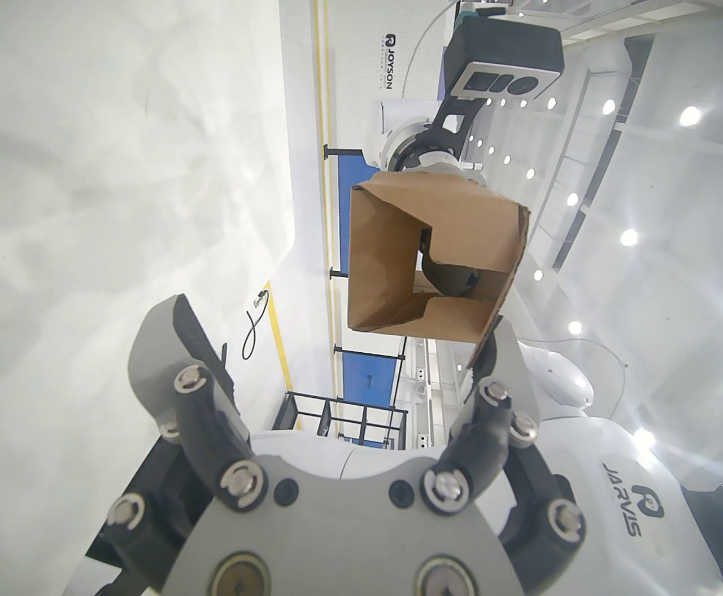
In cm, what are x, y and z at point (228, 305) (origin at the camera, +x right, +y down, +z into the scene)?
(-18.0, 0.3, 41.4)

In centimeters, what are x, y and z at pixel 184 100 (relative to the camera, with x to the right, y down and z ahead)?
(-16.8, -21.2, 26.7)

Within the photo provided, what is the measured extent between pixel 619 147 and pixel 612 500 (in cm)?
504.3

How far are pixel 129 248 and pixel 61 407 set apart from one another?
13.8 centimetres

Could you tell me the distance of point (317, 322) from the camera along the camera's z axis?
331.1 centimetres

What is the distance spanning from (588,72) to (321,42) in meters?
4.08

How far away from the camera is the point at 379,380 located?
4658 mm

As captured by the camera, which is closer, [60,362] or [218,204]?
[60,362]

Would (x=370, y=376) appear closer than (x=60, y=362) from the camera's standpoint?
No

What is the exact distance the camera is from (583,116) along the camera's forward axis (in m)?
3.71

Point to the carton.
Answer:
(384,254)

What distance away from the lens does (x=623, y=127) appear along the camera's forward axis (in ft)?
10.36

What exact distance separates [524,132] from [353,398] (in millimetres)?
5912

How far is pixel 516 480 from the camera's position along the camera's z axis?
0.07m

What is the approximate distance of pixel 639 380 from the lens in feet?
10.07

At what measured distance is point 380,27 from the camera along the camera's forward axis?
2114 mm

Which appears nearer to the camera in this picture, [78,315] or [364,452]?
[78,315]

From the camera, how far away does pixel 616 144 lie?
3.31 meters
